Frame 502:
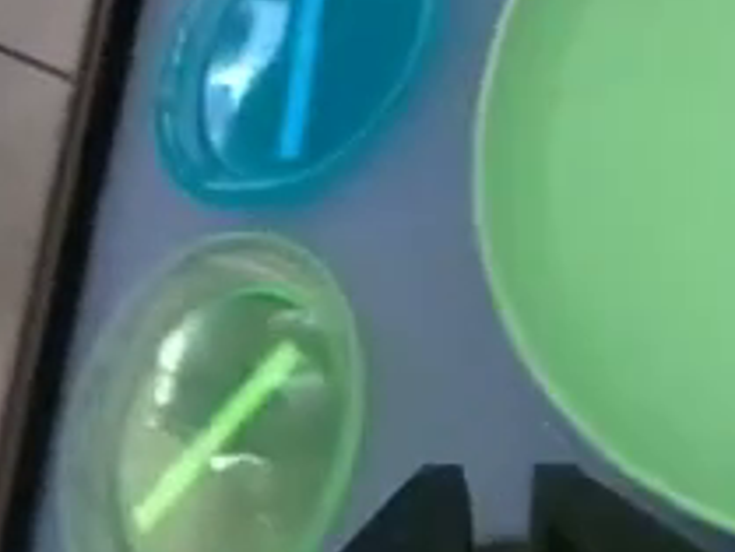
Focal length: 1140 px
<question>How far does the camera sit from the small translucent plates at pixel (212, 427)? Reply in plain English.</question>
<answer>Estimated at 18 in.</answer>
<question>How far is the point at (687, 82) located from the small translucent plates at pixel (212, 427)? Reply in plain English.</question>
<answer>It comes to 9 in.</answer>
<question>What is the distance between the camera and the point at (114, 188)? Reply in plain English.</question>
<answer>22 in or so.</answer>
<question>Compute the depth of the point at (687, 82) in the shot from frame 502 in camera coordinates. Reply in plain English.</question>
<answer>14 in, roughly.</answer>
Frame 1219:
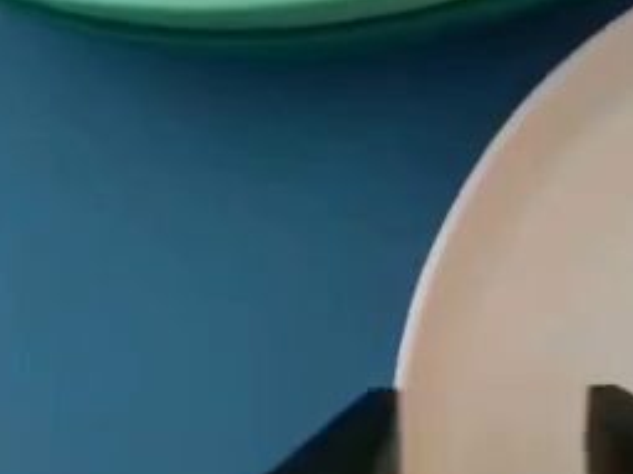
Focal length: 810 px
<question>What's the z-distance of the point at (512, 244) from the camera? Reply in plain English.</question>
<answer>Approximately 6 in.</answer>
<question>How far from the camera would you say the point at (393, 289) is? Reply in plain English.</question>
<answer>Looks like 6 in.</answer>
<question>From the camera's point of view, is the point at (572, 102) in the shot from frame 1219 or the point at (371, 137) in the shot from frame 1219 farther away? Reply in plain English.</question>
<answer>The point at (371, 137) in the shot from frame 1219 is deeper.</answer>
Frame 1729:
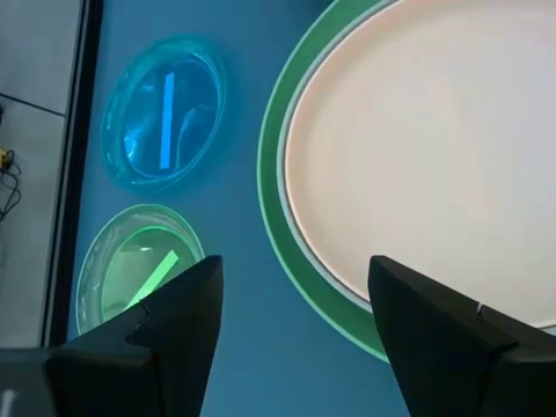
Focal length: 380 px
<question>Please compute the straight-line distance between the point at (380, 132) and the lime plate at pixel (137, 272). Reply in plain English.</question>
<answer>approx 10 in</answer>
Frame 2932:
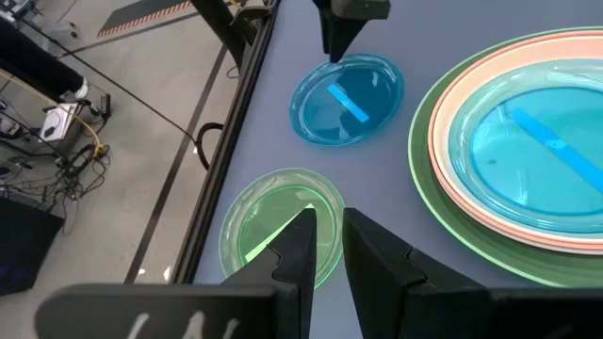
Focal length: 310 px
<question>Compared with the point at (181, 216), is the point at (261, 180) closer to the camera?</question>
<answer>Yes</answer>
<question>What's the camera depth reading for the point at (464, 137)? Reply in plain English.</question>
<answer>The camera is 11 in from the point at (464, 137).</answer>
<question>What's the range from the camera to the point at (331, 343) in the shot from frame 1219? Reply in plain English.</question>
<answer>6 in.</answer>
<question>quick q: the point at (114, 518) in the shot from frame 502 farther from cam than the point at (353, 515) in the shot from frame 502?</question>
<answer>Yes</answer>
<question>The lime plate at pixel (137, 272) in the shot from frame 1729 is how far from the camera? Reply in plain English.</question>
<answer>Depth: 13 in.</answer>
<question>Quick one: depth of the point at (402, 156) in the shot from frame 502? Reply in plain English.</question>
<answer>Roughly 17 in.</answer>
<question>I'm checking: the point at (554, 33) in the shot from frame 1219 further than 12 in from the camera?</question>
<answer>No</answer>
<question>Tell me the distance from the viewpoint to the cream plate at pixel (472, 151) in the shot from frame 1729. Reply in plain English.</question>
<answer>8 in.</answer>
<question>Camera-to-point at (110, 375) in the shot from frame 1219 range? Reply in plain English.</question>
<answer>Its depth is about 7 in.</answer>
